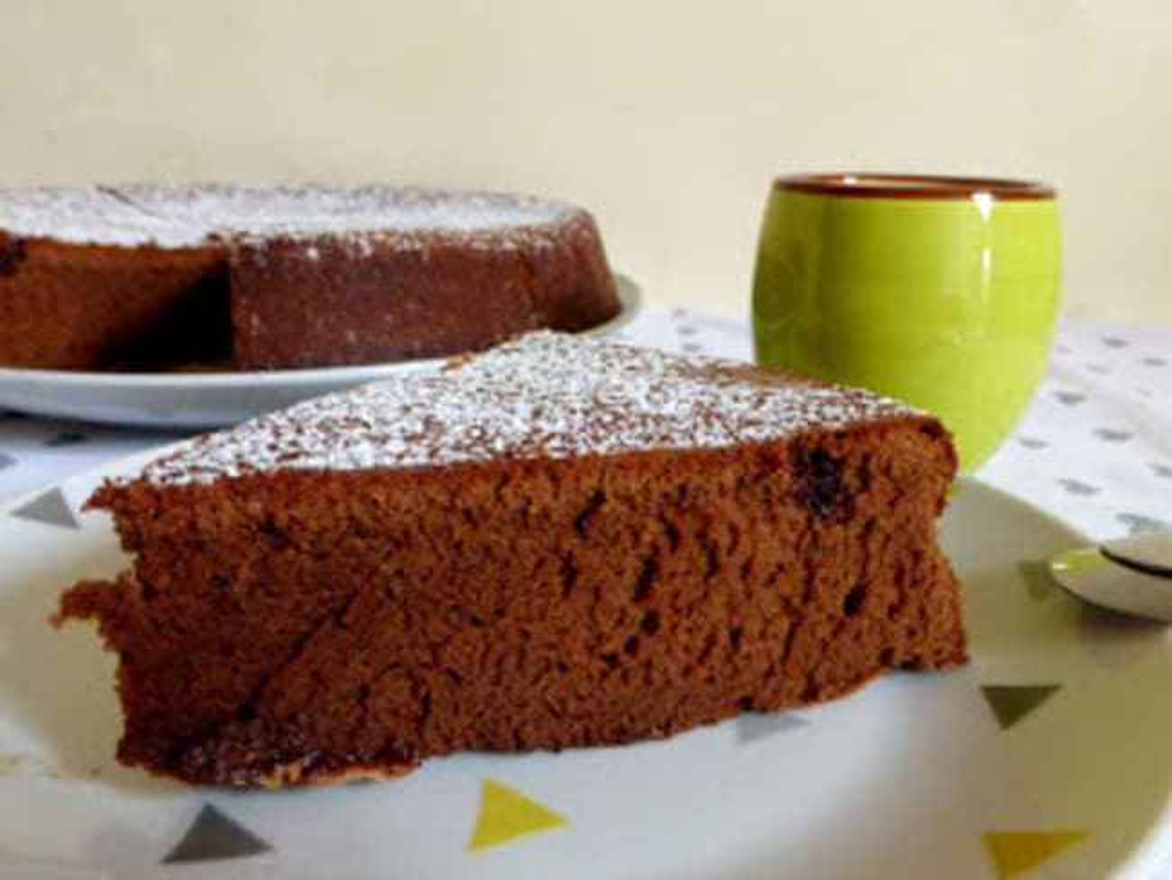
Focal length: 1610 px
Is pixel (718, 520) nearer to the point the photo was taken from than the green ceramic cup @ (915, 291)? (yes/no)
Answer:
yes
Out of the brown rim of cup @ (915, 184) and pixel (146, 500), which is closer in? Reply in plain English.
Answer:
In this photo, of the brown rim of cup @ (915, 184) and pixel (146, 500), the one closer to the camera is pixel (146, 500).
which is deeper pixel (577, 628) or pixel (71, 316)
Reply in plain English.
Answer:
Between pixel (577, 628) and pixel (71, 316), the one lying at greater depth is pixel (71, 316).
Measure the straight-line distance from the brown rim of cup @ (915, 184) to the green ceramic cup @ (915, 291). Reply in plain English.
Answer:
Going straight from the brown rim of cup @ (915, 184) to the green ceramic cup @ (915, 291) covers 34 mm.
